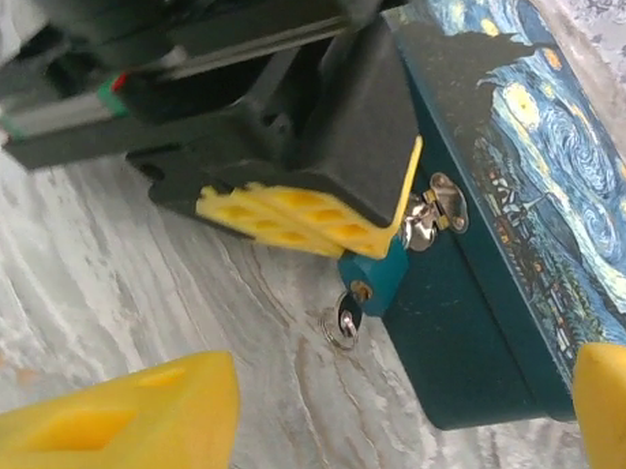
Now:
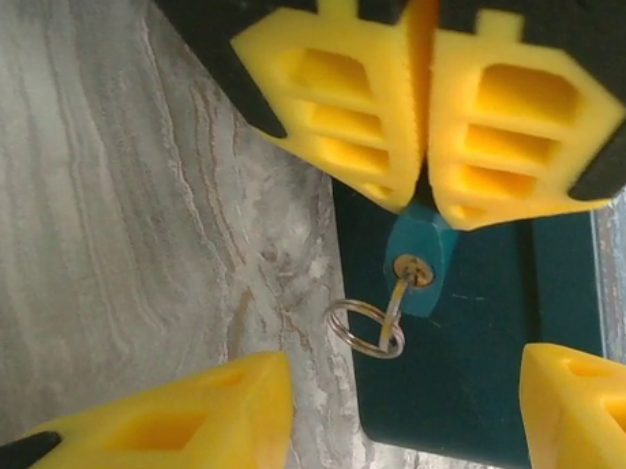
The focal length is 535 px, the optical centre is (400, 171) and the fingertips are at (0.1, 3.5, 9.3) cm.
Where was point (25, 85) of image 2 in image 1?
[146, 256]
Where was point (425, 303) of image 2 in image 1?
[374, 308]
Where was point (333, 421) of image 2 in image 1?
[397, 418]
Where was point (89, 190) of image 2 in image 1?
[189, 299]
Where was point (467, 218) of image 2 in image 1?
[371, 251]
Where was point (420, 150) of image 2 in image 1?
[305, 225]
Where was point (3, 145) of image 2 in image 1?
[142, 287]
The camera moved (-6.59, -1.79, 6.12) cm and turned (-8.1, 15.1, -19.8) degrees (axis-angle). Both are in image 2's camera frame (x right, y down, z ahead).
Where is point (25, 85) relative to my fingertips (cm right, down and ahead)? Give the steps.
Same point in image 1: (146, 256)
Lens distortion: small
Without the rotation = (146, 256) rotated by (8.1, -15.1, 19.8) degrees = (-58, 54)
Parallax in x = -58 - 25 = -83 px
Pixels from centre = -58 - 400 = -458 px
Depth = (focal length · move right - pixels from centre · move ahead) / parallax = (535 · (-6.59) - (-458) · 6.12) / (-83) = (-3525.65 - (-2802.96)) / (-83) = -722.69 / (-83) = 8.7 cm
Right of the camera = (x - centre x) · depth / focal length = (25 - 400) · 8.7 / 535 = -6.1 cm
Down from the camera = (y - centre y) · depth / focal length = (85 - 171) · 8.7 / 535 = -1.4 cm
From the fingertips = (right, down, depth) - fingertips = (-6.1, -1.4, 8.7) - (0.1, 3.5, 9.3) = (-6.2, -4.9, -0.6) cm
Between the fingers? no
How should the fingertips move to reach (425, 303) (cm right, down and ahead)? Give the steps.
Same point in image 1: (374, 308)
Lens distortion: small
Without the rotation = (374, 308) rotated by (8.1, -15.1, 19.8) degrees = (198, 194)
Parallax in x = 198 - 425 = -227 px
Pixels from centre = 198 - 400 = -202 px
Depth = (focal length · move right - pixels from centre · move ahead) / parallax = (535 · (-6.59) - (-202) · 6.12) / (-227) = (-3525.65 - (-1236.24)) / (-227) = -2289.41 / (-227) = 10.1 cm
Right of the camera = (x - centre x) · depth / focal length = (425 - 400) · 10.1 / 535 = 0.5 cm
Down from the camera = (y - centre y) · depth / focal length = (303 - 171) · 10.1 / 535 = 2.5 cm
From the fingertips = (right, down, depth) - fingertips = (0.5, 2.5, 10.1) - (0.1, 3.5, 9.3) = (0.4, -1.0, 0.8) cm
Between the fingers? maybe
